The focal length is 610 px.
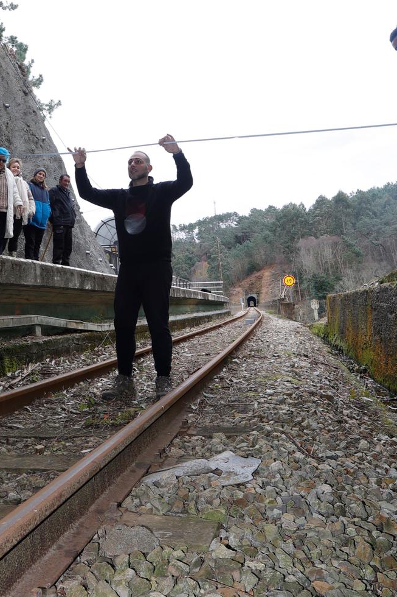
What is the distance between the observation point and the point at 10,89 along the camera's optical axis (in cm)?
2181

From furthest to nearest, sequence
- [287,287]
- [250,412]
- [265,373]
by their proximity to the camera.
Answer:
[287,287] > [265,373] > [250,412]

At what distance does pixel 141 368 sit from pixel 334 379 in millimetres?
2108

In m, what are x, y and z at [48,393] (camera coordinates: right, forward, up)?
(-1.32, 5.49, -0.78)

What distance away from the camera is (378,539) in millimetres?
2557

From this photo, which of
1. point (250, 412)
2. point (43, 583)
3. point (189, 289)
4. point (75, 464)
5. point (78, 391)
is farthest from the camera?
point (189, 289)

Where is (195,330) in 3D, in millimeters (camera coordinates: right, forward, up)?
(-110, 14733, -648)

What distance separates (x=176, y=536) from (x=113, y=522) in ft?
0.94

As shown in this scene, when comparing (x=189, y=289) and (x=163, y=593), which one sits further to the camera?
(x=189, y=289)

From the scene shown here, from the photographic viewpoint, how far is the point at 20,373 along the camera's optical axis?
6759 mm

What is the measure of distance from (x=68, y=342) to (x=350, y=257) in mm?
60146

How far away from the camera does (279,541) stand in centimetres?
252

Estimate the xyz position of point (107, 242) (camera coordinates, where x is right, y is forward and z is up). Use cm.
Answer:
(-383, 2539, 239)

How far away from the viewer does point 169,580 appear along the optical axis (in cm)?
220

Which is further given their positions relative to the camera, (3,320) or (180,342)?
(180,342)

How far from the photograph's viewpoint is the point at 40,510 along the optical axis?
92.8 inches

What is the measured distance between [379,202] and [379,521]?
7852 cm

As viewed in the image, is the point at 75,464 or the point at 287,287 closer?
the point at 75,464

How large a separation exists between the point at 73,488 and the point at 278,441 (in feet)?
5.09

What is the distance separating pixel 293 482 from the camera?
3135 mm

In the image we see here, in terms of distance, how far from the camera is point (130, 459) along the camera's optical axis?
11.2ft

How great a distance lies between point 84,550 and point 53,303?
6837 millimetres

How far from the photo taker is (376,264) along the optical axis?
6164 cm
